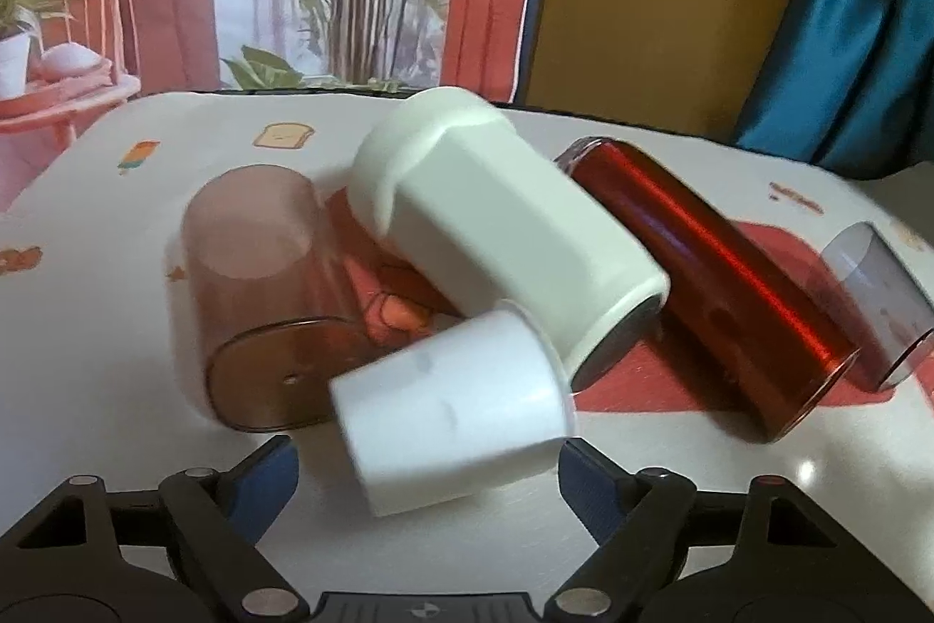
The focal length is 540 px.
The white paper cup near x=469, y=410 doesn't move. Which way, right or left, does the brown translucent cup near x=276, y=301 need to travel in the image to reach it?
right

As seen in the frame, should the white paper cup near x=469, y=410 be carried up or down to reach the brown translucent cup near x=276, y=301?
up

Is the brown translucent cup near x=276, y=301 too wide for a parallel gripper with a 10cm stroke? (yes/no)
No

